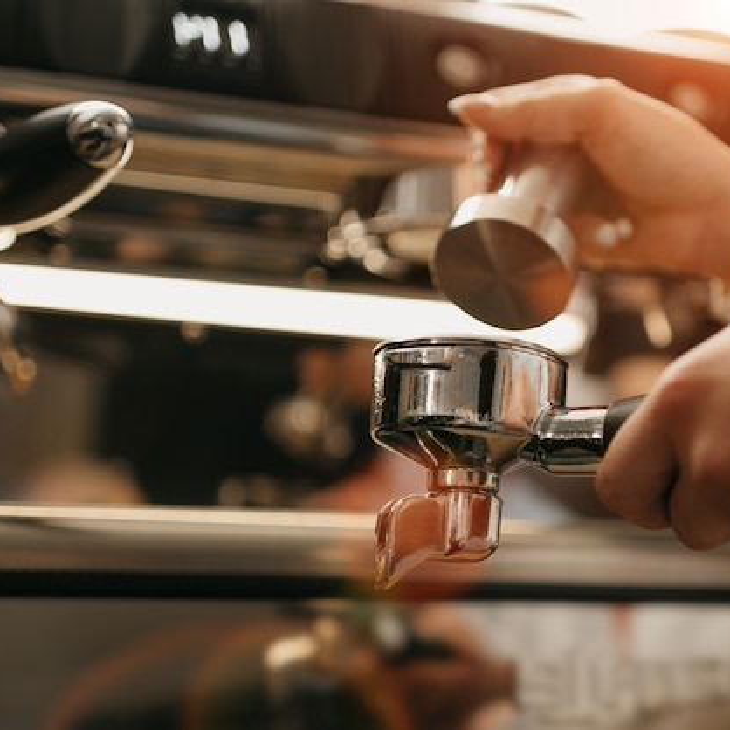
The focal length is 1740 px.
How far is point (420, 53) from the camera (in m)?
0.91
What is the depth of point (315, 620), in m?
0.78
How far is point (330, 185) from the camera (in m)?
0.93
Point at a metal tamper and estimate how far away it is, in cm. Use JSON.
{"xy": [514, 241], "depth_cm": 65.9}
